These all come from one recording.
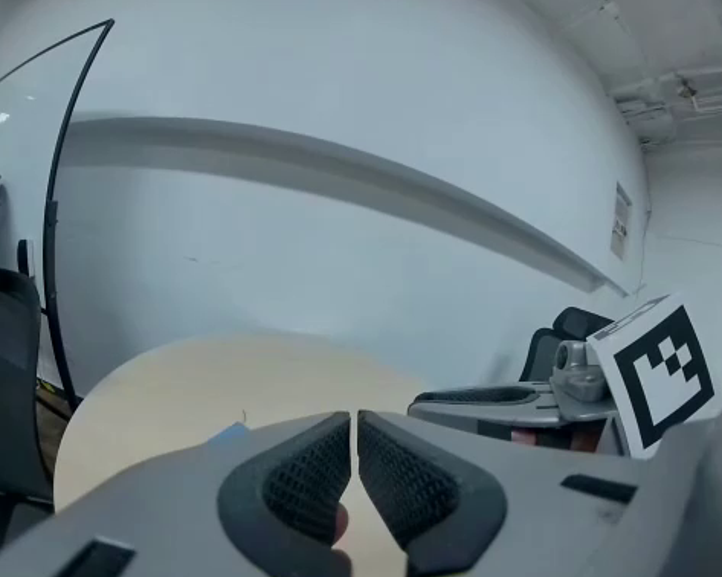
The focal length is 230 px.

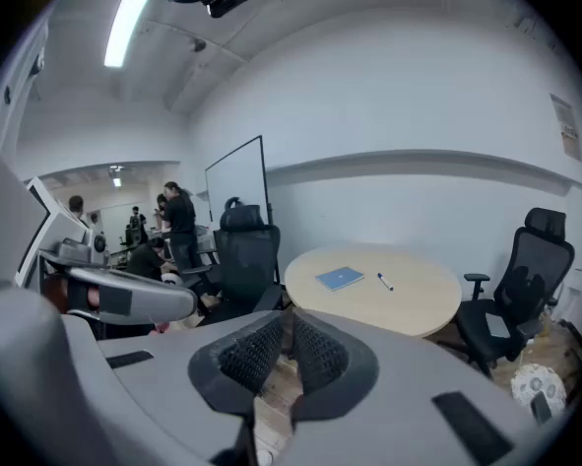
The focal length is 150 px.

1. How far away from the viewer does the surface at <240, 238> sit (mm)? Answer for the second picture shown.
Approx. 1065 millimeters.
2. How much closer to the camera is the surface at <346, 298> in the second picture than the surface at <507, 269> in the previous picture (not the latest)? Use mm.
585 millimeters.
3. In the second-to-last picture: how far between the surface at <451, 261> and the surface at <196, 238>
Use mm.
Approx. 1155 millimeters.
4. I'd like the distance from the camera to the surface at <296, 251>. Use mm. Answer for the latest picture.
Approx. 1758 millimeters.
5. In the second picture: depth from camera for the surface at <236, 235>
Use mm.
Approx. 1075 millimeters.
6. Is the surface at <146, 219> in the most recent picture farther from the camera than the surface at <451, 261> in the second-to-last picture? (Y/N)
Y.
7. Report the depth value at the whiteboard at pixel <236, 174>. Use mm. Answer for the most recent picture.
Approx. 1487 millimeters.
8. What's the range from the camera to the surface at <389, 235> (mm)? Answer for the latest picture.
Approx. 1172 millimeters.
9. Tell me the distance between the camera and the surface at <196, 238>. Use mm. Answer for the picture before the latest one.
Approx. 823 millimeters.
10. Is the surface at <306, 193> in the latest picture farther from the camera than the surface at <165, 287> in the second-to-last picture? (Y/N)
Y.
